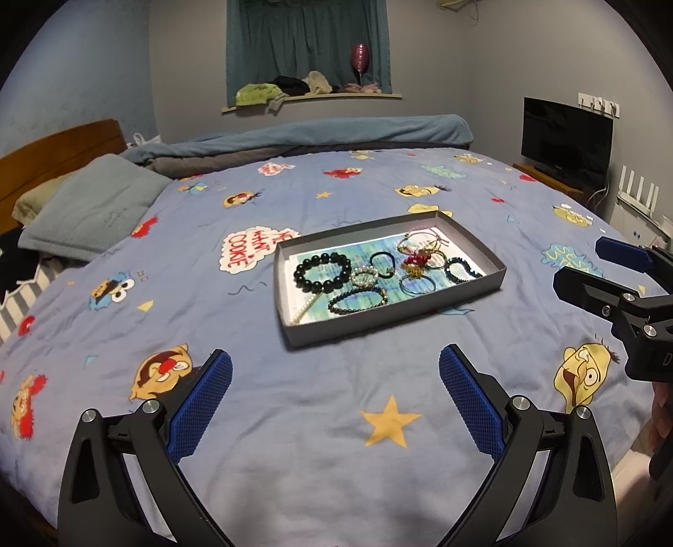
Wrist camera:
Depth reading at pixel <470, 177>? 71.2 centimeters
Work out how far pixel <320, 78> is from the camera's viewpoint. 198.2 centimeters
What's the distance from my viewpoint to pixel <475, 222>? 46.8 centimeters
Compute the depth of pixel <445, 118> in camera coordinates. 109.3 centimeters
